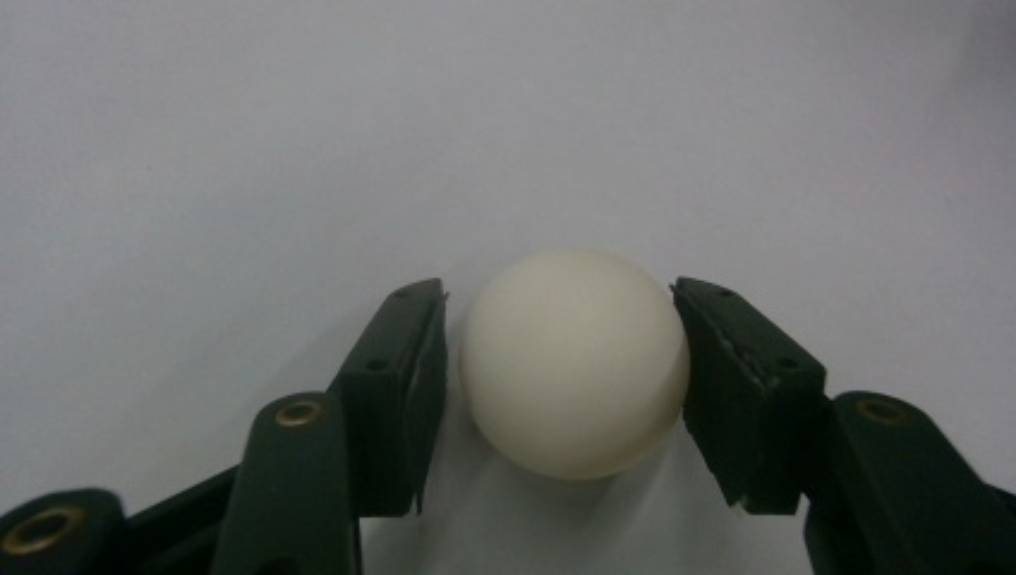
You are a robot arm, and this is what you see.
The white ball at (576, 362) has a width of 3.5 centimetres.
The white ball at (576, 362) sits 6.9 centimetres from the camera.
